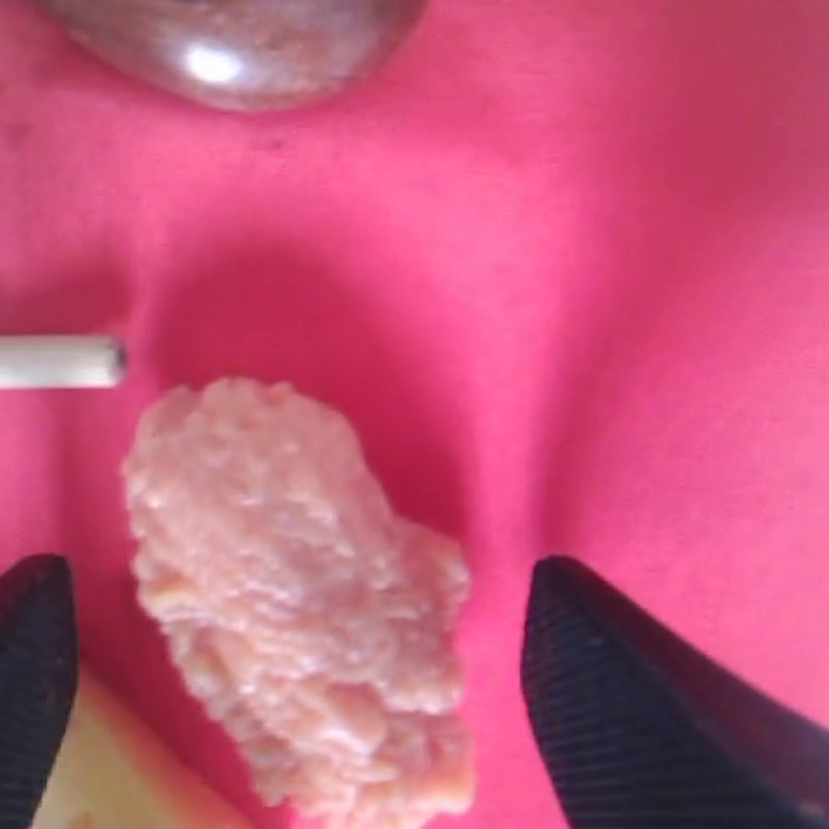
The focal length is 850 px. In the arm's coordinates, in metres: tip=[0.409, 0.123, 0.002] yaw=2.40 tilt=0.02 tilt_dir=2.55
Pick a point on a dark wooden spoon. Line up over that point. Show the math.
Dark wooden spoon: pixel (221, 52)
Spot straight below the gripper: (308, 619)
Offset right in the picture ≈ -0.012 m
Offset up in the picture ≈ 0.075 m
Picture right, in the arm's axes = (cos(yaw), sin(yaw)) = (cos(2.40), sin(2.40)) = (-0.737, 0.675)
Picture up, in the arm's axes = (-sin(yaw), cos(yaw)) = (-0.675, -0.737)
Move = offset right × picture right + offset up × picture up = -0.012 × (-0.737, 0.675) + 0.075 × (-0.675, -0.737) = (-0.042, -0.063) m
Goal = tip + move = (0.409, 0.123) + (-0.042, -0.063) = (0.367, 0.060) m
Length of the move = √((-0.042)² + (-0.063)²) = 0.076 m
Already lined up (within 0.02 m)? 0.076 ≥ 0.02, so no
